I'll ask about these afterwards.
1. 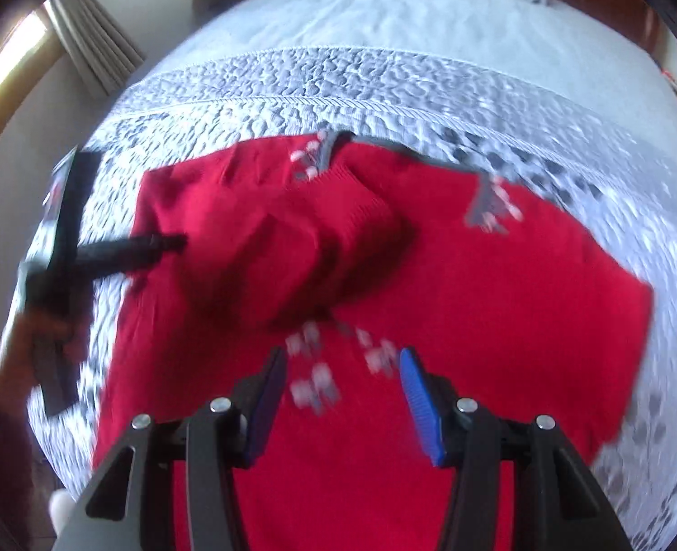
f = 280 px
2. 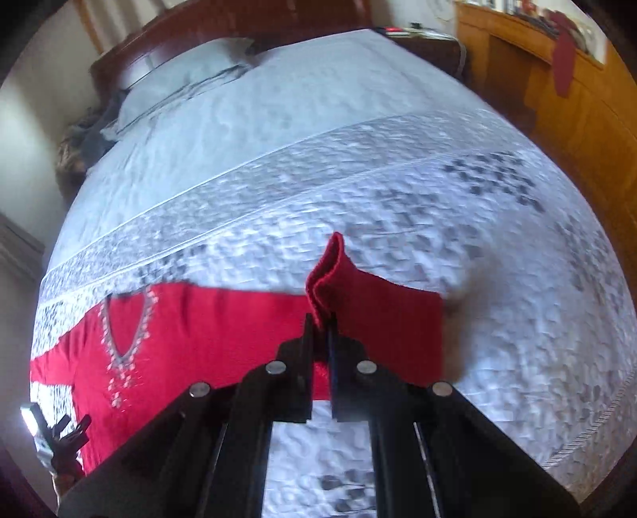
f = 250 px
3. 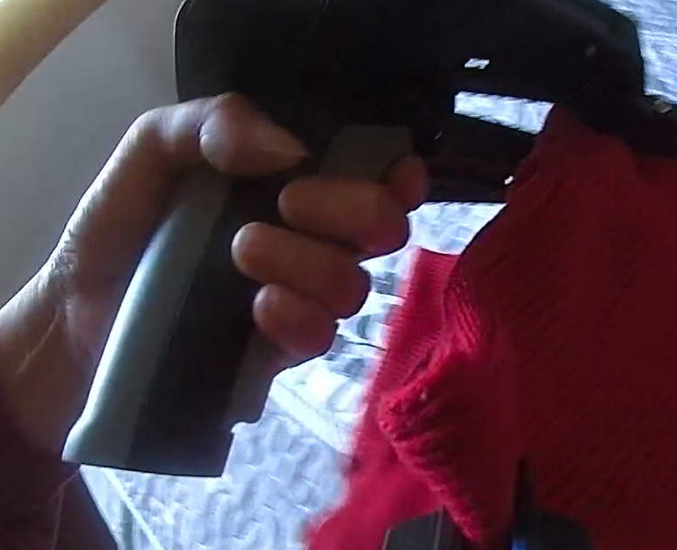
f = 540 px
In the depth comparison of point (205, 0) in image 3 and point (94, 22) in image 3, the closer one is point (205, 0) in image 3.
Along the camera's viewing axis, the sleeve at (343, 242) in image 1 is 21 cm out.
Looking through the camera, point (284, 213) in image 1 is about 23 cm away.
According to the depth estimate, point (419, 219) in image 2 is 30 cm from the camera.
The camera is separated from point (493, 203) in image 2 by 28 cm.
